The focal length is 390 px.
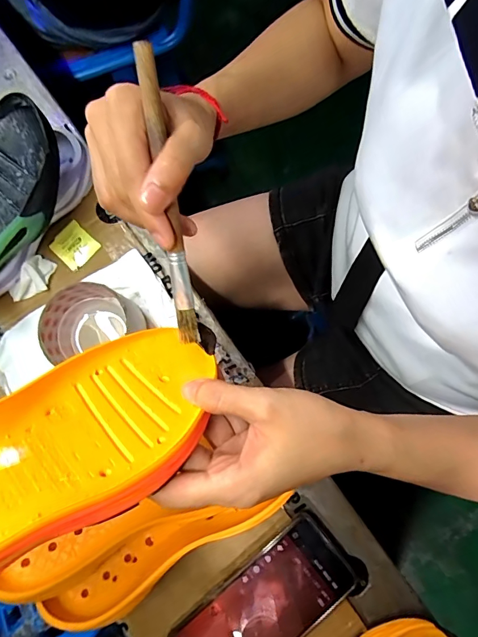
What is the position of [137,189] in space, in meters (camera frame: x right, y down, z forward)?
(-0.058, -0.073, 0.222)

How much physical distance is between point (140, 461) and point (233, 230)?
33.0 centimetres

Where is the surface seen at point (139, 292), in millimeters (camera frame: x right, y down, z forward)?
(-103, -27, 402)

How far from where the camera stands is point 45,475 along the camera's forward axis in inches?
7.50

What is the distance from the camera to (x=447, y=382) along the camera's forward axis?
39.4 centimetres

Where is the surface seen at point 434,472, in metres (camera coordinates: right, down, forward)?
(0.120, 0.095, 0.240)

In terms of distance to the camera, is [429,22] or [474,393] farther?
[474,393]

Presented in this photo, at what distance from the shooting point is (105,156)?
23.9cm

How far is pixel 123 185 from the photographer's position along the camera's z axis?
233 mm

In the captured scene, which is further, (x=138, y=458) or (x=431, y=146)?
(x=431, y=146)

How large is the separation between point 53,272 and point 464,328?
0.382 meters

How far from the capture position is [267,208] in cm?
50.0

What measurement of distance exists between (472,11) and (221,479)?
0.270m

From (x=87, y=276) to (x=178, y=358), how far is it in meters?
0.198

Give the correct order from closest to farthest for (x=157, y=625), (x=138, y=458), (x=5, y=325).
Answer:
(x=138, y=458), (x=157, y=625), (x=5, y=325)

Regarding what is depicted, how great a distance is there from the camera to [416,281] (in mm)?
265

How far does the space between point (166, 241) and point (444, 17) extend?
7.55 inches

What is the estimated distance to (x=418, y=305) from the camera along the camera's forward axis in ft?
0.878

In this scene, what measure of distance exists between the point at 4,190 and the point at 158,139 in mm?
240

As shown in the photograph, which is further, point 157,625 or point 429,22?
point 157,625

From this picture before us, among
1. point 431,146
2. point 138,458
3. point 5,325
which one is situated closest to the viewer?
point 138,458

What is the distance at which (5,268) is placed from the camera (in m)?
0.385

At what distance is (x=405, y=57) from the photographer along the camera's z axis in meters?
0.228
